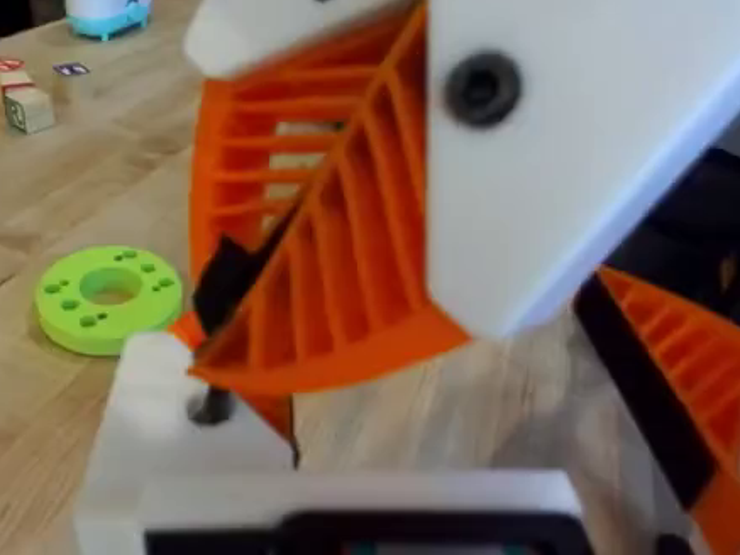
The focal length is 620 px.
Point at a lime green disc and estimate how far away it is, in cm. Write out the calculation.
Pixel: (110, 290)
Edge pixels: (45, 329), (170, 266)
Size in pixels = sqrt((170 - 45)^2 + (329 - 266)^2) = 140 px
Physical size: about 8.8 cm
Distance = focal length * physical size / size in pixels = 620 * 8.8 / 140 = 39.0 cm
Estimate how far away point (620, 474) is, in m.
0.350
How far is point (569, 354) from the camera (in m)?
0.425
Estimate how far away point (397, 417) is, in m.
0.361
